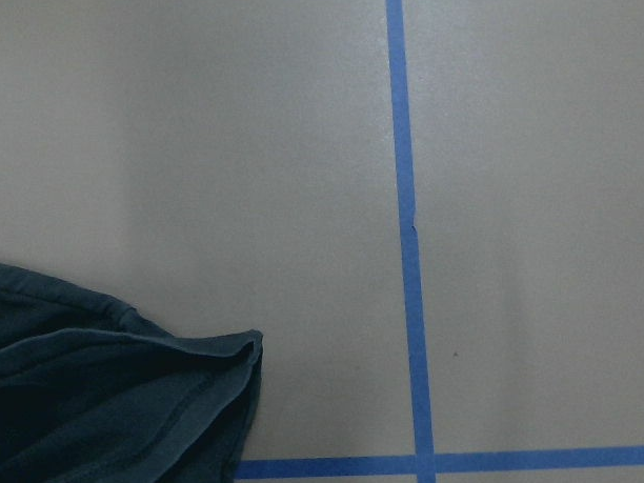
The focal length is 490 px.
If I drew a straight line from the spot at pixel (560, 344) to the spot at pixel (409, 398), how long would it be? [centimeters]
8.8
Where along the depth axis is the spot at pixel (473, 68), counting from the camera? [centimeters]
29.6
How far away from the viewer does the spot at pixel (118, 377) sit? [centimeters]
26.8
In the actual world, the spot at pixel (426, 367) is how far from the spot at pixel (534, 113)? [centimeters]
16.3
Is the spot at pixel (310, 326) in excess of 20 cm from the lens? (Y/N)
Y
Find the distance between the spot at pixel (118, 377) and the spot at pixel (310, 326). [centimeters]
11.0
